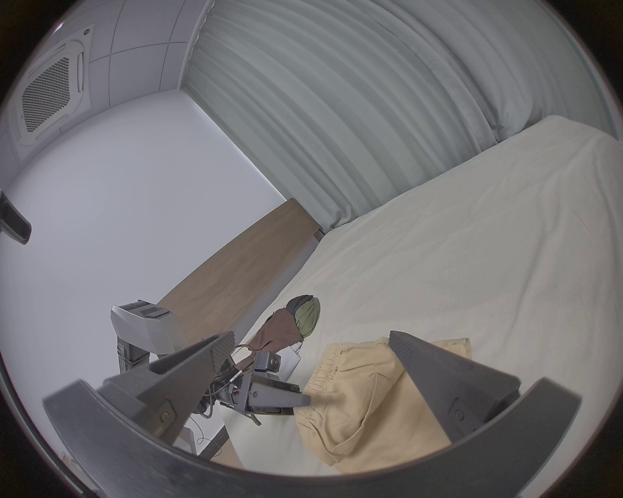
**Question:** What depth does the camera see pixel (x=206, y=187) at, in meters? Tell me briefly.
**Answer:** Looking through the camera, pixel (x=206, y=187) is about 1.162 metres away.

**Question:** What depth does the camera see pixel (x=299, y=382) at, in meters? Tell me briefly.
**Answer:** Looking through the camera, pixel (x=299, y=382) is about 0.386 metres away.

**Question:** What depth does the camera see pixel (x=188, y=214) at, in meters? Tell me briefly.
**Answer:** Looking through the camera, pixel (x=188, y=214) is about 1.024 metres away.

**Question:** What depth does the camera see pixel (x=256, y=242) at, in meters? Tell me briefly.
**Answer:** Looking through the camera, pixel (x=256, y=242) is about 1.198 metres away.

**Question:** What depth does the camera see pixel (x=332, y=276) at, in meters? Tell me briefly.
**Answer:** Looking through the camera, pixel (x=332, y=276) is about 0.785 metres away.

